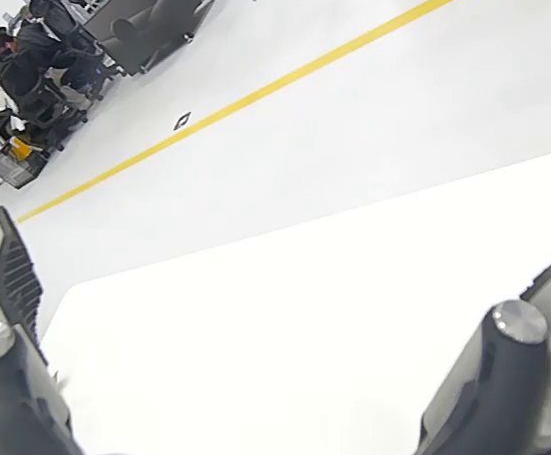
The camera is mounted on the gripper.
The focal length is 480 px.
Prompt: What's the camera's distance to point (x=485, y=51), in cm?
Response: Roughly 142.1 centimeters.

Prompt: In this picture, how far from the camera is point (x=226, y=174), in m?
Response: I'd estimate 2.009 meters.

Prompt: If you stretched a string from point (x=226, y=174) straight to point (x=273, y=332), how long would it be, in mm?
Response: That's roughly 1597 millimeters.

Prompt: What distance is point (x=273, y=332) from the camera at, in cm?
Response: Somewhere near 46.1 centimeters.

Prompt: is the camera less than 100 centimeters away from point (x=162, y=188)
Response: No.

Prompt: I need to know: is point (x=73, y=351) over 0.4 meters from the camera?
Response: Yes.

